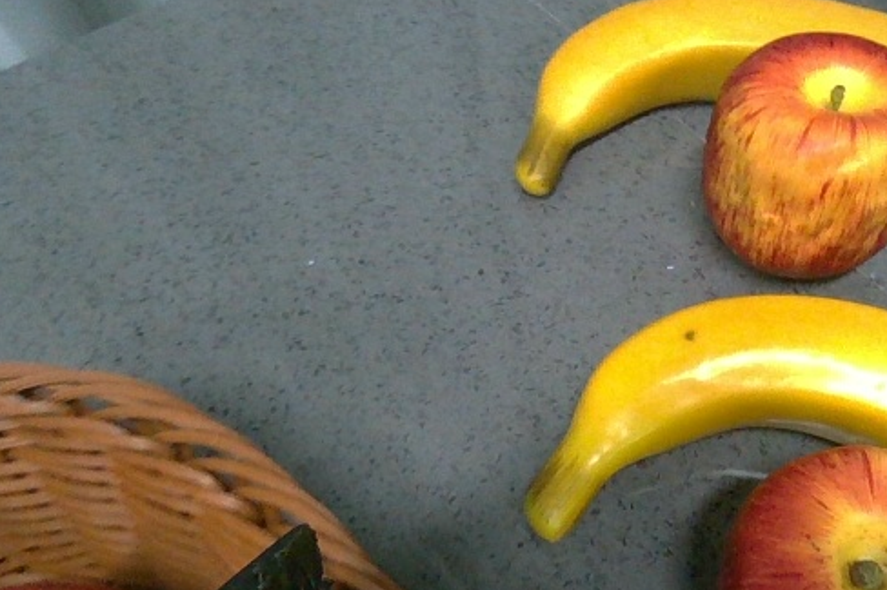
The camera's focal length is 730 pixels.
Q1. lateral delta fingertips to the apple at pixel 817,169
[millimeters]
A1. right: 69 mm

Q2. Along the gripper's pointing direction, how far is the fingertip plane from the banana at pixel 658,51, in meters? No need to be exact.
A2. 0.22 m

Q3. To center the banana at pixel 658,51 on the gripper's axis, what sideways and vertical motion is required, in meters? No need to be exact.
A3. right: 0.04 m / up: 0.04 m

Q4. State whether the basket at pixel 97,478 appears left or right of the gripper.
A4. left

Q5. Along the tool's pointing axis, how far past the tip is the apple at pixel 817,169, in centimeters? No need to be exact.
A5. 13 cm

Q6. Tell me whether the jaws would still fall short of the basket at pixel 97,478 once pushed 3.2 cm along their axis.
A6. yep

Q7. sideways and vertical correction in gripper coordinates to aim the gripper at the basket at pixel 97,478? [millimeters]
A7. left: 118 mm / down: 40 mm

